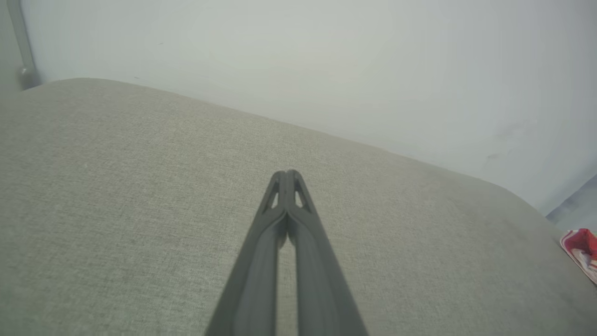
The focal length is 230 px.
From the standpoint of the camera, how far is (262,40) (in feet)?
1.809

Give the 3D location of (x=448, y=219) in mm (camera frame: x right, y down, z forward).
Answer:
(228, 89, 343)

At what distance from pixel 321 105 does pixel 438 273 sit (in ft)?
1.612

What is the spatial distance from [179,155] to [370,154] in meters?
0.340

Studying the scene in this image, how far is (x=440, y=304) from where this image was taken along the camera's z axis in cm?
22.3

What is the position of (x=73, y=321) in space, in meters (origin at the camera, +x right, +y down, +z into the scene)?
(-0.141, 0.101, 0.133)

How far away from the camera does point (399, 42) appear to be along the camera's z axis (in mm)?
560

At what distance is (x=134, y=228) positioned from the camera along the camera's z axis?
0.188 metres

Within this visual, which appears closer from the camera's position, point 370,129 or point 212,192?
point 212,192

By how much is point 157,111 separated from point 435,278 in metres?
0.436

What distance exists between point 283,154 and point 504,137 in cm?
78.7

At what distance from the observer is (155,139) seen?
11.35 inches

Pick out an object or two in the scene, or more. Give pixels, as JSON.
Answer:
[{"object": "grey pipe", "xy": [24, 52]}]

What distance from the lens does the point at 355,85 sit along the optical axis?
61.6cm

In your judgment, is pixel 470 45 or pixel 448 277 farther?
pixel 470 45

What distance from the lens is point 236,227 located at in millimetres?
221

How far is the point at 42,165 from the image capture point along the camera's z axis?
209 mm

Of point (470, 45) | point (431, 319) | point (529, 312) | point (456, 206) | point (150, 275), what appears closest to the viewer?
point (150, 275)
